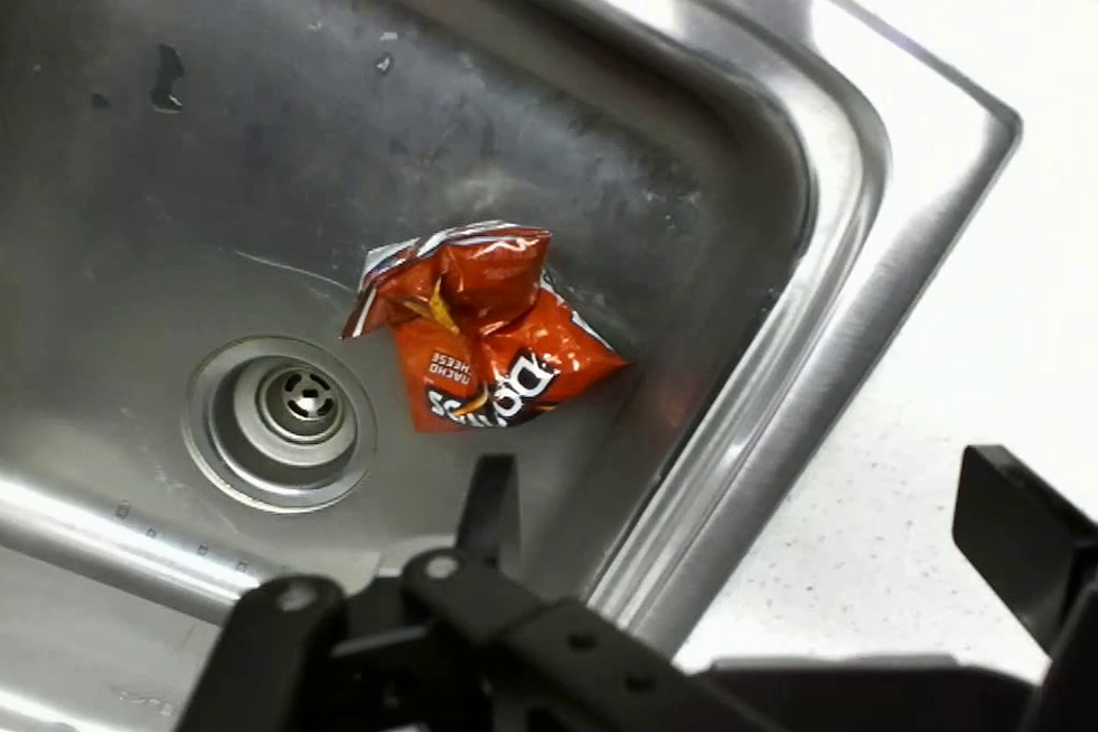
**What would you say the width of the drain seen at 280,429 is?
[A] 11 cm [B] 16 cm**
[A] 11 cm

**Estimate depth: the drain seen at 280,429.
[A] 53 cm [B] 87 cm**
[A] 53 cm

